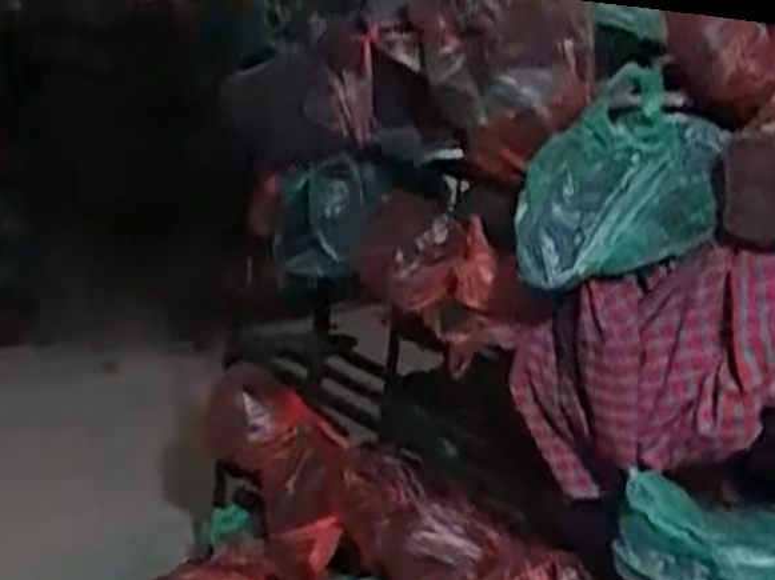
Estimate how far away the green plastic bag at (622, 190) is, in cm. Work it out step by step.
Edges: (624, 64), (624, 274)
True size: about 27.6 cm
Apparent size = 274 - 64 = 210 px
Focal length: about 1050 px
Distance = focal length * true size / apparent size = 1050 * 27.6 / 210 = 138.0 cm
